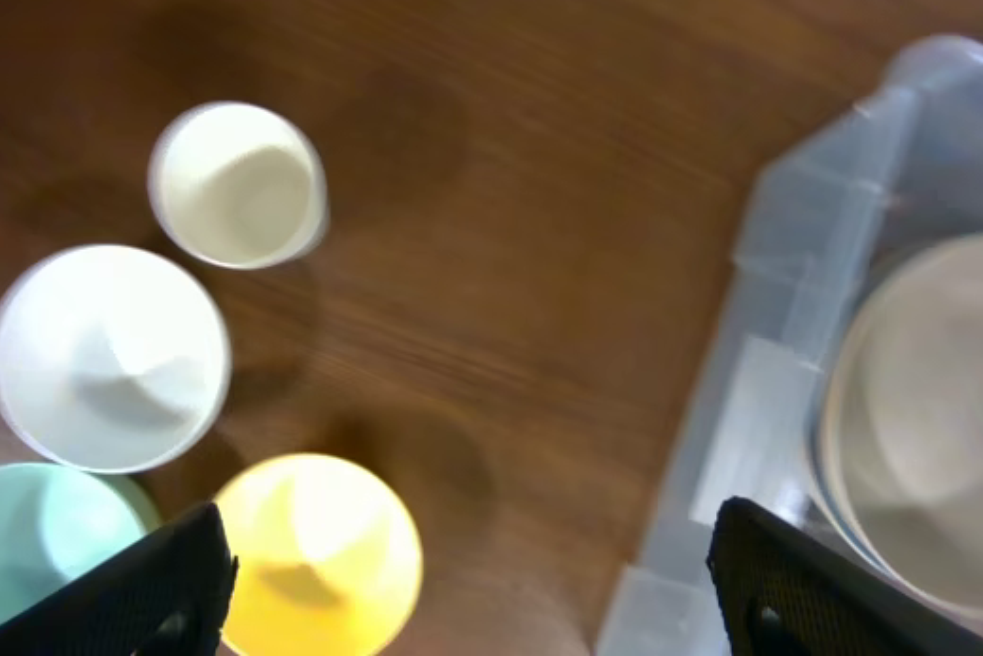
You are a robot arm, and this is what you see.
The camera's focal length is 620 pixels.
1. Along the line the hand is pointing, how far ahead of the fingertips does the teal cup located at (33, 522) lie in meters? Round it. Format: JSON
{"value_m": 0.20}
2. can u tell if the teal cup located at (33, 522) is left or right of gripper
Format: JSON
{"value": "left"}
